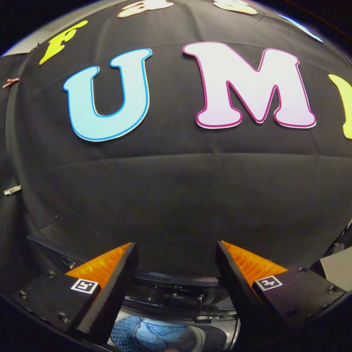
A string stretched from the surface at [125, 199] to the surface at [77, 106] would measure forty centimetres.
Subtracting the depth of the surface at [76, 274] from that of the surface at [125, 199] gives forty-three centimetres.
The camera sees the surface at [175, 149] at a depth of forty-two centimetres.
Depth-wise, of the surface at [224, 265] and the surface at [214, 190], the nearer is the surface at [224, 265].
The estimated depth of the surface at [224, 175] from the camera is forty-two centimetres.
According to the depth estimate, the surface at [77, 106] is forty-two centimetres from the camera.
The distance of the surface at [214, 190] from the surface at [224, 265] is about thirty-four centimetres.
